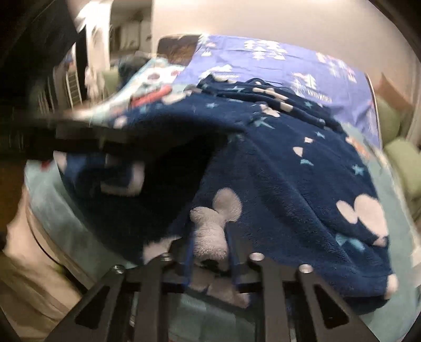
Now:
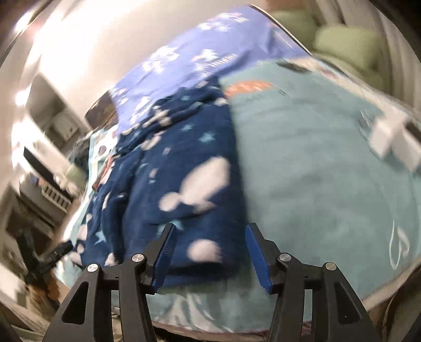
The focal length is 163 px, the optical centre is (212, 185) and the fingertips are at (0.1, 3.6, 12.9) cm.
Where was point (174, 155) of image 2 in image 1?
[323, 154]
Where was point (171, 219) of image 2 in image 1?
[354, 236]
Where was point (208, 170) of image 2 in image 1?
[378, 208]
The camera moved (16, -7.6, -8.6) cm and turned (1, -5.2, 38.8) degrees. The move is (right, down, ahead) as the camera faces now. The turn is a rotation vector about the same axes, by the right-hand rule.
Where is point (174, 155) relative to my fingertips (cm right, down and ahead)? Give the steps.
Match in image 1: (323, 154)
Lens distortion: too large to triangulate
Estimated depth ~ 24.6 cm
Right of the camera ~ -5.9 cm
Down from the camera ~ -4.6 cm
Offset = (right, down, depth) - fingertips = (-5.9, -4.6, 24.6) - (0.1, 3.6, 12.9) = (-6.0, -8.2, 11.7) cm
Between the fingers? no
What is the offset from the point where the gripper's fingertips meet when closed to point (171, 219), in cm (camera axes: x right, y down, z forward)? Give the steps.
Match in image 1: (354, 236)
Lens distortion: too large to triangulate
Estimated depth ~ 16.9 cm
Right of the camera ~ -4.3 cm
Down from the camera ~ 3.7 cm
Offset = (right, down, depth) - fingertips = (-4.3, 3.7, 16.9) - (0.1, 3.6, 12.9) = (-4.4, 0.1, 4.0) cm
Between the fingers? no
